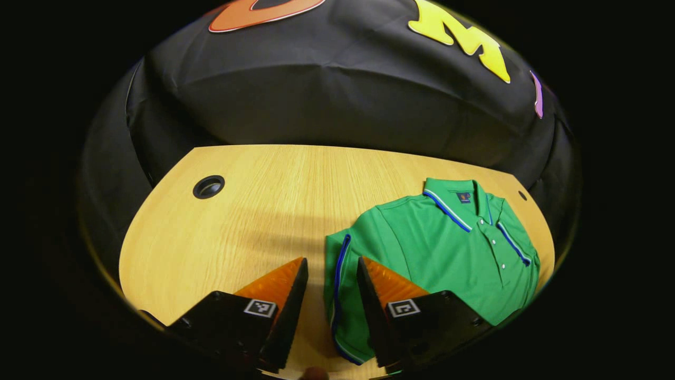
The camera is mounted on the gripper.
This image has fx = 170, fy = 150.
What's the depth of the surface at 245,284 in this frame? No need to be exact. 5 inches
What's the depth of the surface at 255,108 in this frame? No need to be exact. 10 inches
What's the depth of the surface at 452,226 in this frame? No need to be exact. 7 inches
